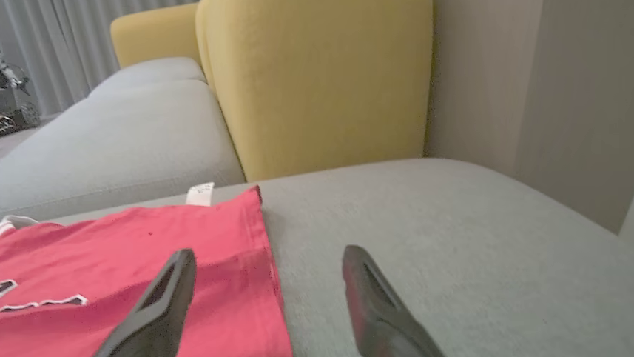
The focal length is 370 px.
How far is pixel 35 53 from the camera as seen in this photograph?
9.970 ft

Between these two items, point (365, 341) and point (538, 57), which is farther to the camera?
point (538, 57)

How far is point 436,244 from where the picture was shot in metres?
0.307

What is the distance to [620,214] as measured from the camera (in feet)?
2.084

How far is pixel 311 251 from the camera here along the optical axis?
0.980 feet

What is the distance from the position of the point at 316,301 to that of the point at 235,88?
44.0cm

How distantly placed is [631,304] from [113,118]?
0.982 metres

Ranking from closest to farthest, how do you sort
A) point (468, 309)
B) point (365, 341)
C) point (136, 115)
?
1. point (365, 341)
2. point (468, 309)
3. point (136, 115)

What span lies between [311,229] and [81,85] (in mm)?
3749

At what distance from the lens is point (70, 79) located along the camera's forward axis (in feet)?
10.488

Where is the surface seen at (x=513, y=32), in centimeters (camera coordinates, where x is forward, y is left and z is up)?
(49.8, -23.4, 17.2)

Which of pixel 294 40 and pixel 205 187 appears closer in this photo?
pixel 205 187

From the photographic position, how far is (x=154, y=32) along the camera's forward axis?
2.566 m

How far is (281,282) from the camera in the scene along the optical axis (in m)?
0.262

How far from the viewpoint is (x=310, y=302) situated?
0.798ft

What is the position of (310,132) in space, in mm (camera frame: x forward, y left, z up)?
(590, 12, 71)

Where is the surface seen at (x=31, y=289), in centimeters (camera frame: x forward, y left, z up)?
(25.4, 22.8, -8.7)

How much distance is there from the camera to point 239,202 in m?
0.333

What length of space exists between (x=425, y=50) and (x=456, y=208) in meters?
0.322

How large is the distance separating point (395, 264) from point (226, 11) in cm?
46.9

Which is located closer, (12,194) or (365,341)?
(365,341)

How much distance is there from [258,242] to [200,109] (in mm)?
799

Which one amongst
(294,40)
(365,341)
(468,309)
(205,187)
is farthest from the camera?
(294,40)
